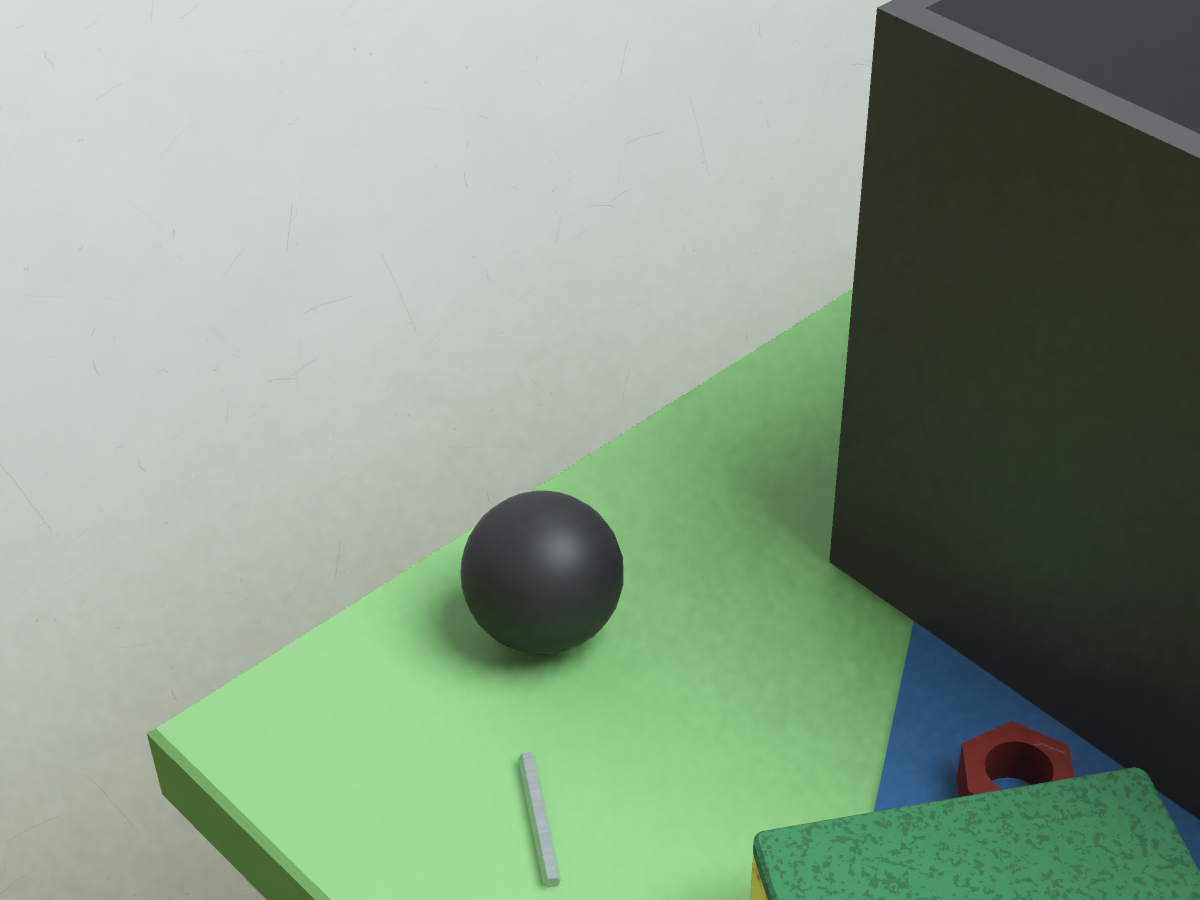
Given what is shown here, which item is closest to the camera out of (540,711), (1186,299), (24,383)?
(1186,299)

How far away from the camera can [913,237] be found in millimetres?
450

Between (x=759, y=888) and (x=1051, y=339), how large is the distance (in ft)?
0.45

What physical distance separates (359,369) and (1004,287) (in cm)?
53.4

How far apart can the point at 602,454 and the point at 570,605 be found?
95 mm

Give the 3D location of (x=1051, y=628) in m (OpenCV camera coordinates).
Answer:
(0.111, 0.044, 0.477)

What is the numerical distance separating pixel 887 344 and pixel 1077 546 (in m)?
0.07

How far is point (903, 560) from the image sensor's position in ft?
1.68

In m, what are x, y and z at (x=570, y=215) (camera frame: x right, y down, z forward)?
(-0.015, -0.119, 0.984)

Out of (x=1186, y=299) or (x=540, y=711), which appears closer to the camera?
(x=1186, y=299)

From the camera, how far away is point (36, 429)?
2.642ft

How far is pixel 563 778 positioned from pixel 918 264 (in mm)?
154

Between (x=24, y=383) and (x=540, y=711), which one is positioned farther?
(x=24, y=383)

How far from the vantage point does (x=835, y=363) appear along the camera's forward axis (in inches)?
23.85

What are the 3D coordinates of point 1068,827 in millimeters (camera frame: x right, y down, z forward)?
(103, 83, 423)

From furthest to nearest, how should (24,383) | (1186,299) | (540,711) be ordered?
(24,383) → (540,711) → (1186,299)

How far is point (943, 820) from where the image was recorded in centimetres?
42.5

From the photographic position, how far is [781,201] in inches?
43.75

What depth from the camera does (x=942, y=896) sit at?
1.345ft

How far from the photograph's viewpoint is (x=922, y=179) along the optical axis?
1.441 feet

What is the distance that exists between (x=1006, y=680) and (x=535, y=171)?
1.667 ft

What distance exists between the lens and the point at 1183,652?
445 millimetres

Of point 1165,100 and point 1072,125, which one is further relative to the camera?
point 1165,100
